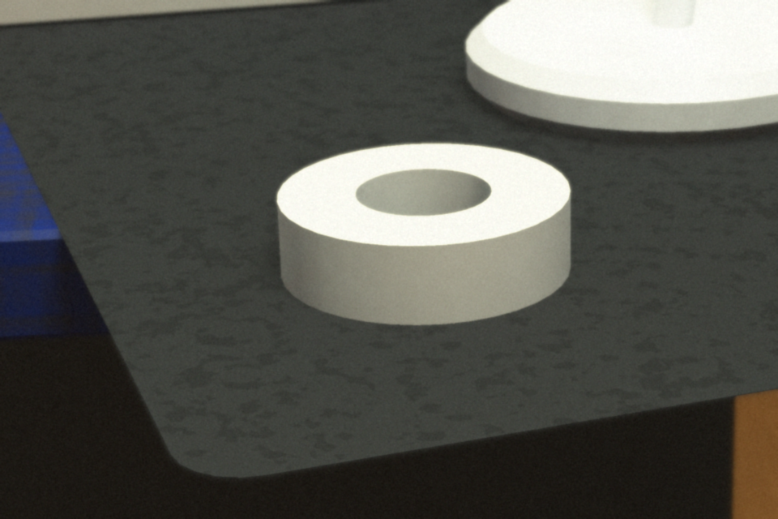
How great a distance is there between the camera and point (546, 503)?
1.538 metres

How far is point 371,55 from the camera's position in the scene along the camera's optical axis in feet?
2.329

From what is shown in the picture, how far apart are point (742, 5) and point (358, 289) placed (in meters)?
0.215

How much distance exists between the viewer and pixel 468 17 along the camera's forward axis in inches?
29.34

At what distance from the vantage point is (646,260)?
548 mm

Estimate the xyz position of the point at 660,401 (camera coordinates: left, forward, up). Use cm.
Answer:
(-5.6, 47.6, -2.9)

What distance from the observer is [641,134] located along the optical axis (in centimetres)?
62.1

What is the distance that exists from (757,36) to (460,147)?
0.125 m

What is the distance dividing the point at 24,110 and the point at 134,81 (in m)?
0.038

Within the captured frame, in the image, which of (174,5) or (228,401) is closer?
(228,401)

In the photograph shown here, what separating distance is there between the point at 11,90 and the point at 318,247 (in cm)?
20.0

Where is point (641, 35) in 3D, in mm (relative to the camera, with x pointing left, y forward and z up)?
(-72, 657, 64)

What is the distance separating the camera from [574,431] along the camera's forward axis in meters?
1.519

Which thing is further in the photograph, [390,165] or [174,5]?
[174,5]

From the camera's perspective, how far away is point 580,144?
0.626 metres

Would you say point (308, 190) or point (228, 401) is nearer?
point (228, 401)

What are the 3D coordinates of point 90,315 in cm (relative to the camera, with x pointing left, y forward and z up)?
(7.6, 58.8, -1.4)

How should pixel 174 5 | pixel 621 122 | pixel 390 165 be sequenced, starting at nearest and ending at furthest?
pixel 390 165
pixel 621 122
pixel 174 5

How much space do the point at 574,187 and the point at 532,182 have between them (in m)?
0.053

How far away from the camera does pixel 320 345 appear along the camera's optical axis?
509mm

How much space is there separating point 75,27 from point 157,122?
107mm

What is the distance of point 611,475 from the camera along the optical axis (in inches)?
60.33

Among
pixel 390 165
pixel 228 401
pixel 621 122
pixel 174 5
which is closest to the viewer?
pixel 228 401
